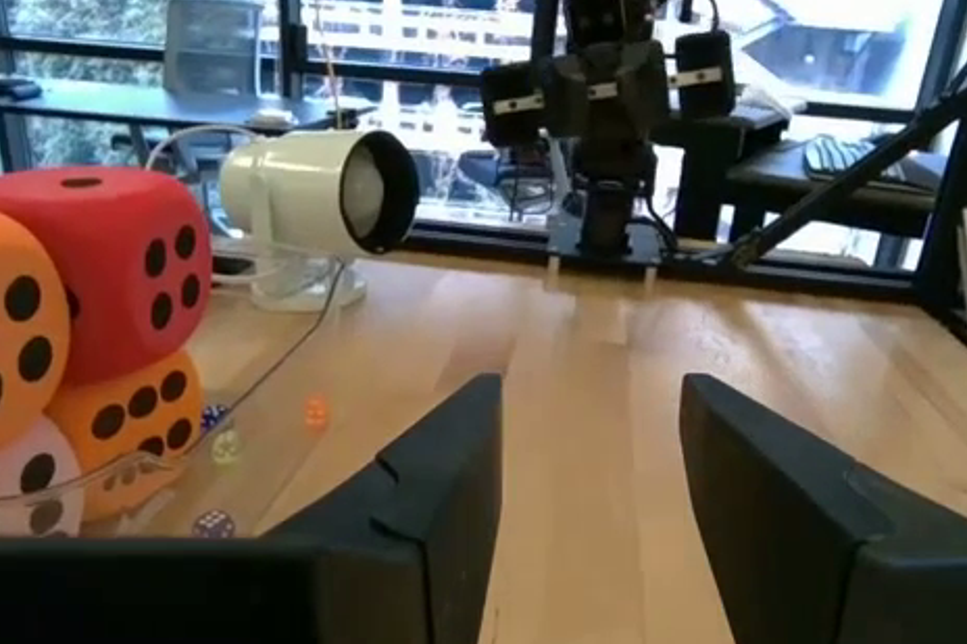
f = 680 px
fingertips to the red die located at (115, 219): 27 cm
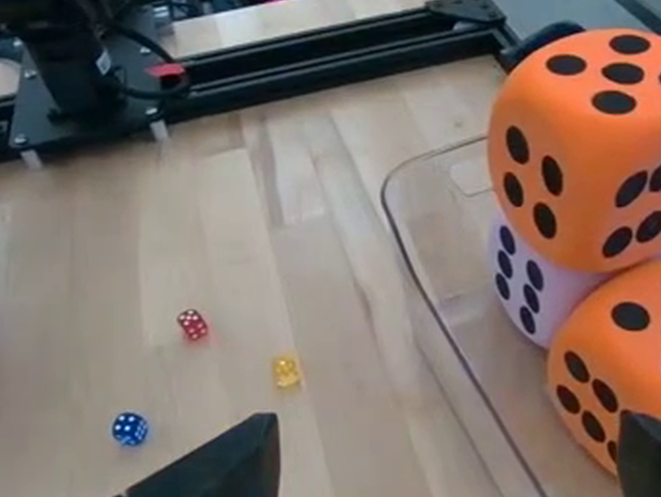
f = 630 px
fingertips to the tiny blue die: 29 cm
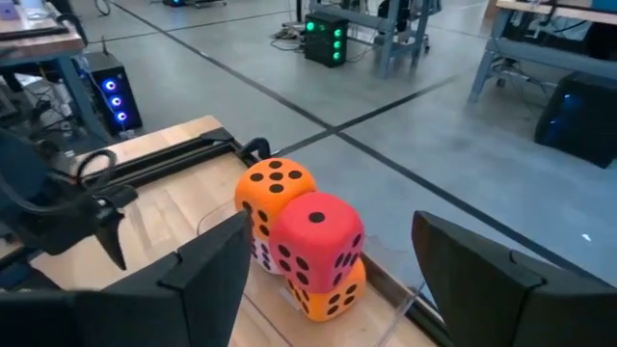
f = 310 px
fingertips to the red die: 20 cm
